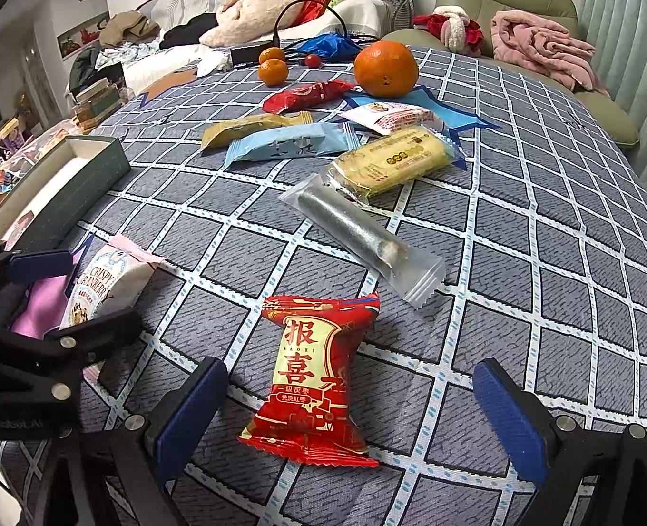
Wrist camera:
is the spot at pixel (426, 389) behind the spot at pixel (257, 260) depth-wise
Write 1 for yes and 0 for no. 0
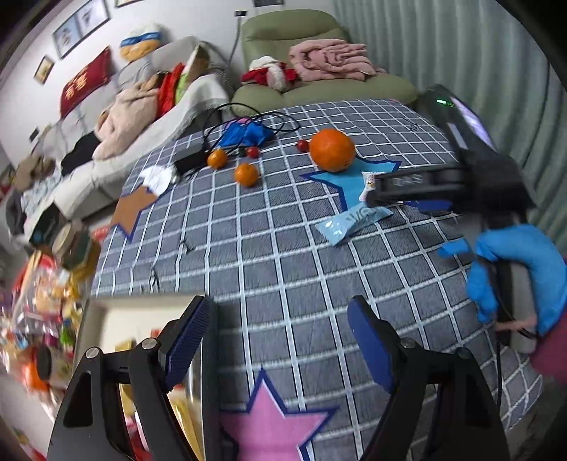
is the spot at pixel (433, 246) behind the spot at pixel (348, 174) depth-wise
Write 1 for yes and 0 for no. 0
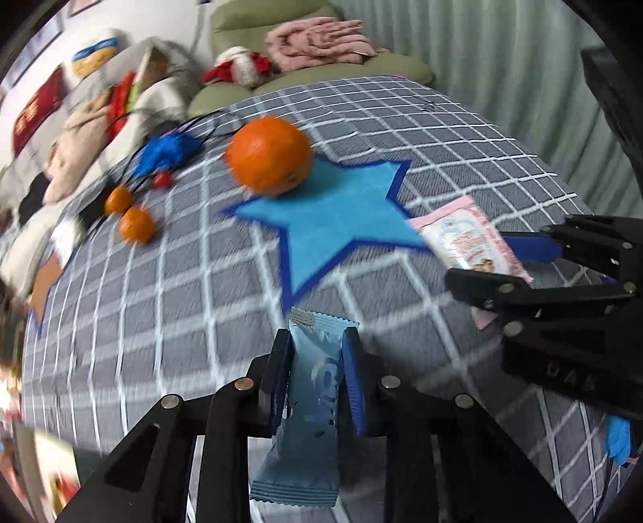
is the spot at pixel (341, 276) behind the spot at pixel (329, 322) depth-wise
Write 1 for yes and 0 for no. 1
